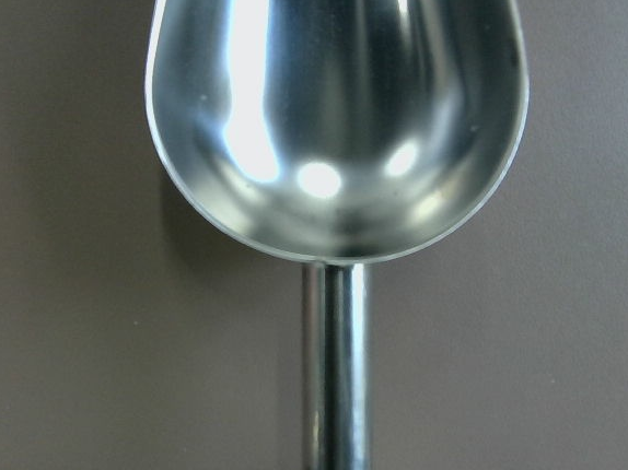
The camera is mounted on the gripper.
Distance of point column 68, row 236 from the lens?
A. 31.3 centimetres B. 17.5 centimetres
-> B
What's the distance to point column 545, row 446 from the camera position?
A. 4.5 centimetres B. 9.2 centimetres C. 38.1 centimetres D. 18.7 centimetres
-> D
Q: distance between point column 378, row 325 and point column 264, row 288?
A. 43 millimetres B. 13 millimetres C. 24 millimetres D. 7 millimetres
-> A
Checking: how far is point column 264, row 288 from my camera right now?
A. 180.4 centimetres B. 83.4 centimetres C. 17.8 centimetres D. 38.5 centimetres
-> C
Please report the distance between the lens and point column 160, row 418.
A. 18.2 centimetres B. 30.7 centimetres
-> A
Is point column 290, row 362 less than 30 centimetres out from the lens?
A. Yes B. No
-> A
